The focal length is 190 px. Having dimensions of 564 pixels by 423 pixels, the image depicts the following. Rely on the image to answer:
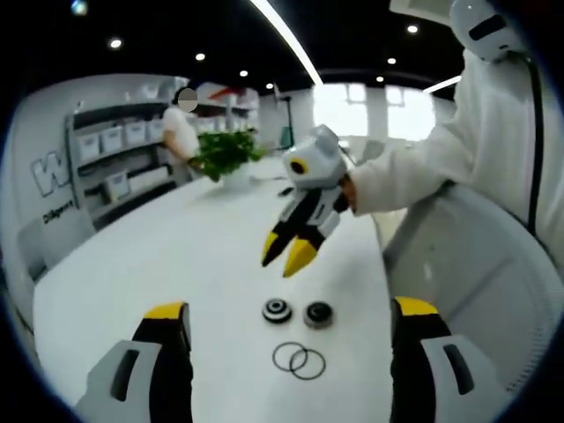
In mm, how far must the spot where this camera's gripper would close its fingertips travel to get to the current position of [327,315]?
143

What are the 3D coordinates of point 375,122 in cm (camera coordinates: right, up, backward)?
(242.2, 254.7, -422.9)

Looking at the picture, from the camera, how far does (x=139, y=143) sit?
5.076 ft

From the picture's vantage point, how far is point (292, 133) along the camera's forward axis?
2.052 metres

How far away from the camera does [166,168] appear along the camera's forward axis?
2271mm

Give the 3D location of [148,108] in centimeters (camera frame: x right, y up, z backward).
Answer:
(-182.8, 142.9, -166.8)

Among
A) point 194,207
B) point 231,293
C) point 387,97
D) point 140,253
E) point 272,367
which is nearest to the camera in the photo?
point 272,367

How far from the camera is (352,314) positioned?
240 millimetres

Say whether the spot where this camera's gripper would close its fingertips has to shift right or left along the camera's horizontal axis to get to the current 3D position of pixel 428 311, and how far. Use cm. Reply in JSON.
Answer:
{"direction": "right", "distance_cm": 7.6}

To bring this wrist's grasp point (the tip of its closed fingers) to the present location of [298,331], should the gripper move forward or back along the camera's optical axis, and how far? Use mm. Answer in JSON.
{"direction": "forward", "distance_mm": 109}

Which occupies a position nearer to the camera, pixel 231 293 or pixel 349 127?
pixel 231 293

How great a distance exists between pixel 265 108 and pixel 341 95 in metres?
2.205

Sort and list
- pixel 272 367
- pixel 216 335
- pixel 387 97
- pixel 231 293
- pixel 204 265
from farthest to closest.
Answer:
pixel 387 97
pixel 204 265
pixel 231 293
pixel 216 335
pixel 272 367

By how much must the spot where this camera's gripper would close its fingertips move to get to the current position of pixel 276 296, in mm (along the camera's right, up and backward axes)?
(-21, -73, -175)

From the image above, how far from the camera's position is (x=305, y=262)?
0.217 m

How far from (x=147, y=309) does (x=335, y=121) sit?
539.0 cm

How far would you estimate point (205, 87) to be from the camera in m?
2.958

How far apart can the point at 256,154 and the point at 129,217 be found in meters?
0.761

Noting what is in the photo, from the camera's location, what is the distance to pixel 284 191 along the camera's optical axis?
0.764 metres

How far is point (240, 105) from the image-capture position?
345.9 cm

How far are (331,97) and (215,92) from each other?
10.133 feet

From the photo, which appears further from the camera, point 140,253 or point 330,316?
point 140,253

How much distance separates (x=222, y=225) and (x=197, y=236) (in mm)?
89

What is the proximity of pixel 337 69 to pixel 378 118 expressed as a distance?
1.733 meters

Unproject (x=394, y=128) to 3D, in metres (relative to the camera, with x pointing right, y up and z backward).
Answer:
(2.936, 2.413, -4.097)

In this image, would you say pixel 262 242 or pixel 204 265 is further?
pixel 262 242

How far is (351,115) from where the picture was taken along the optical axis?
14.342ft
